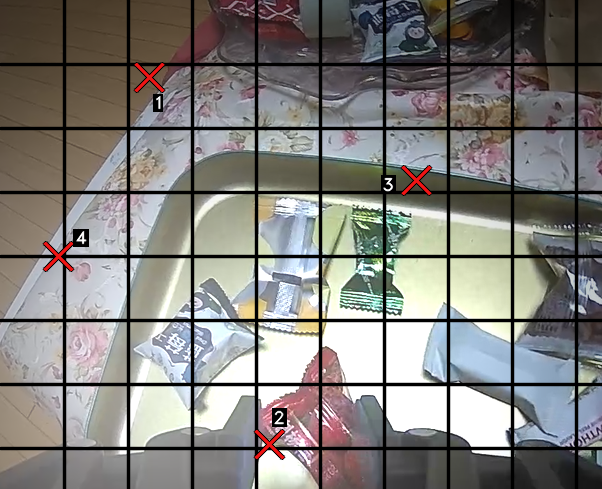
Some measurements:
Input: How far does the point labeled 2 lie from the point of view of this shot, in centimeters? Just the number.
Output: 25.6
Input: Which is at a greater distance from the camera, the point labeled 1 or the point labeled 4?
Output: point labeled 1
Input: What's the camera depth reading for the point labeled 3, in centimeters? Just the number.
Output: 28.6
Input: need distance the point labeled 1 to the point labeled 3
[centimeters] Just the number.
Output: 68.9
